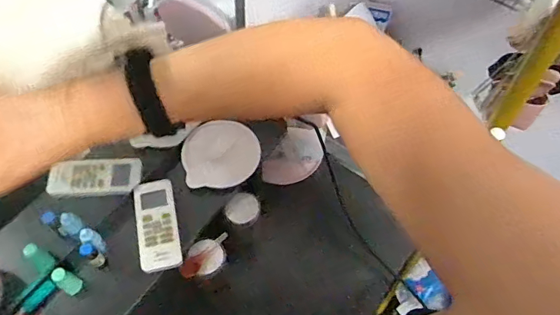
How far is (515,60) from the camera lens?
43.8cm

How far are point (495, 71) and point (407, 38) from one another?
345 millimetres

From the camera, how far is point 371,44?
0.304 meters

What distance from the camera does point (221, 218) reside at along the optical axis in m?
0.662

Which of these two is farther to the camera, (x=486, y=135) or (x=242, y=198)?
(x=242, y=198)

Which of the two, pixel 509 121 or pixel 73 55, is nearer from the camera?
pixel 73 55

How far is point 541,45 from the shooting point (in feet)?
1.296

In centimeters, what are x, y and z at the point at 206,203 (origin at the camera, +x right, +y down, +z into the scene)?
(-10.9, 6.8, 66.3)

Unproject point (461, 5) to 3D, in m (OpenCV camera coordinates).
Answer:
(0.274, -0.229, 0.675)

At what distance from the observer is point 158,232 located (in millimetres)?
618

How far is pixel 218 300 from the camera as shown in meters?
0.653

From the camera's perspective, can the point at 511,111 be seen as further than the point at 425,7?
No

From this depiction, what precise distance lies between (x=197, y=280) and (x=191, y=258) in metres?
0.037

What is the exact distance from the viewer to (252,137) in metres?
0.699

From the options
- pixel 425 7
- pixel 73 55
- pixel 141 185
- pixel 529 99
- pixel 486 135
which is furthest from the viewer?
pixel 425 7

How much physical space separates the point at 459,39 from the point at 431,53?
0.216 ft

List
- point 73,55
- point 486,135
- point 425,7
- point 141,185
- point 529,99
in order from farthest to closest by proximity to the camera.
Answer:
point 425,7
point 141,185
point 529,99
point 73,55
point 486,135

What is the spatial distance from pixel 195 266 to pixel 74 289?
15.7 cm

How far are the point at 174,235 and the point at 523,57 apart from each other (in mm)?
468

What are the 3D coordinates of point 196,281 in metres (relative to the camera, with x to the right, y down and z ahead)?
(-0.121, 0.180, 0.650)

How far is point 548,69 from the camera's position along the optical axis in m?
0.421

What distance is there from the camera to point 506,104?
47.4cm

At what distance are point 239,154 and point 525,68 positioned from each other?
0.401 m
